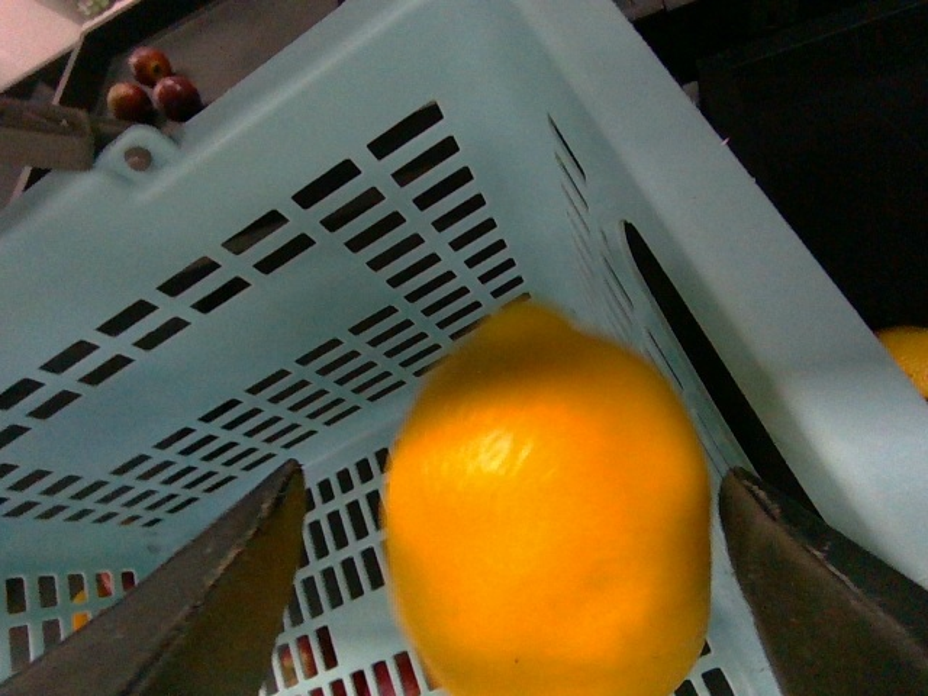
Q1. Report fingertip-to-lemon range. Reply in plain English.
A1. 0.8 centimeters away.

Q2. Measured only along the gripper's pointing direction, how far away from the fingertips is the basket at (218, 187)? Reply in plain English.
A2. About 10.5 centimeters along the axis.

Q3. For this frame, decide whether the end effector is aligned with the basket to within 4 centimeters.
A3. no

